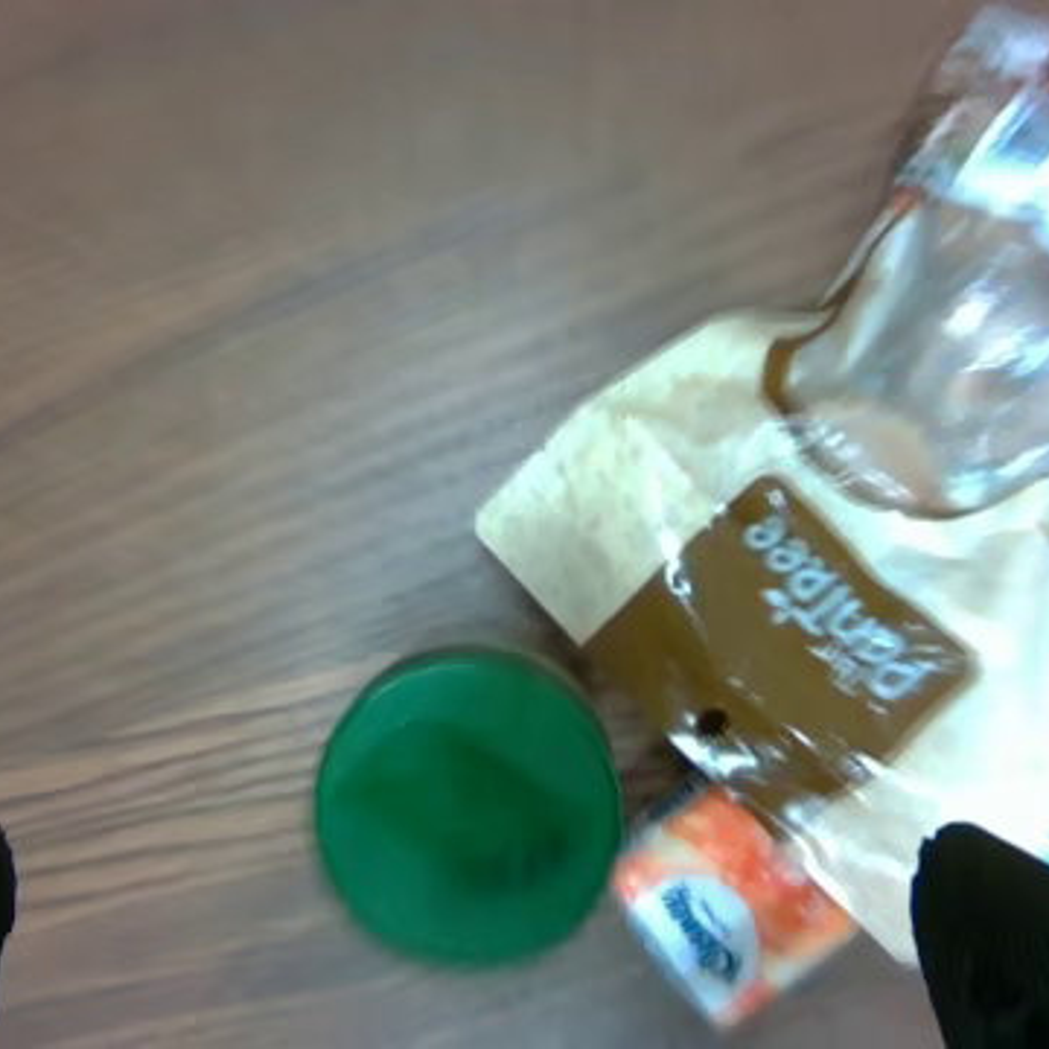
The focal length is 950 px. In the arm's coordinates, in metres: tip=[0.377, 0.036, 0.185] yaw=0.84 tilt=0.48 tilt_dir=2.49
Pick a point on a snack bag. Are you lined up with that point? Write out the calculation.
Snack bag: at (872, 525)
Where the gripper would land: (490, 711)
Offset right in the picture: about 0.091 m
Offset up in the picture: about 0.040 m
Picture right, in the arm's axes = (cos(yaw), sin(yaw)) = (cos(0.84), sin(0.84)) = (0.667, 0.745)
Picture up, in the arm's axes = (-sin(yaw), cos(yaw)) = (-0.745, 0.667)
Move = offset right * picture right + offset up * picture up = 0.091 * (0.667, 0.745) + 0.040 * (-0.745, 0.667) = (0.031, 0.094) m
Goal = tip + move = (0.377, 0.036) + (0.031, 0.094) = (0.408, 0.130) m
Length of the move = sqrt(0.031^2 + 0.094^2) = 0.099 m
Lined up (within 0.02 m)? 0.099 >= 0.02, so no
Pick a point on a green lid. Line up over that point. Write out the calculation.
Green lid: at (464, 796)
Where the gripper would land: (490, 711)
Offset right in the picture: about -0.006 m
Offset up in the picture: about -0.017 m
Picture right, in the arm's axes = (cos(yaw), sin(yaw)) = (cos(0.84), sin(0.84)) = (0.667, 0.745)
Picture up, in the arm's axes = (-sin(yaw), cos(yaw)) = (-0.745, 0.667)
Move = offset right * picture right + offset up * picture up = -0.006 * (0.667, 0.745) + (-0.017) * (-0.745, 0.667) = (0.009, -0.016) m
Goal = tip + move = (0.377, 0.036) + (0.009, -0.016) = (0.386, 0.020) m
Length of the move = sqrt(0.009^2 + (-0.016)^2) = 0.018 m
Lined up already (within 0.02 m)? 0.018 < 0.02, so yes
